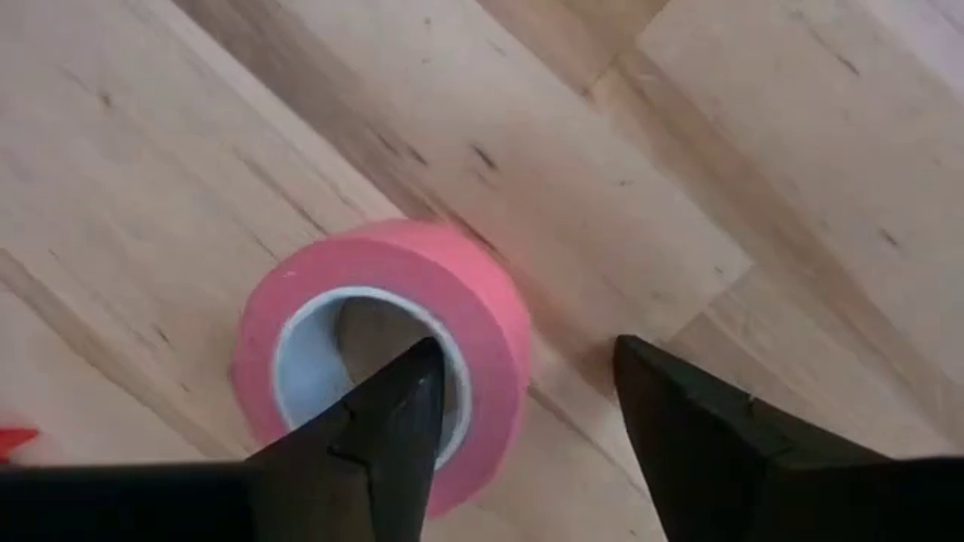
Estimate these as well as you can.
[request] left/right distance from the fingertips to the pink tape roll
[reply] 1.0 in left
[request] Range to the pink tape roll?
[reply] 3.5 in
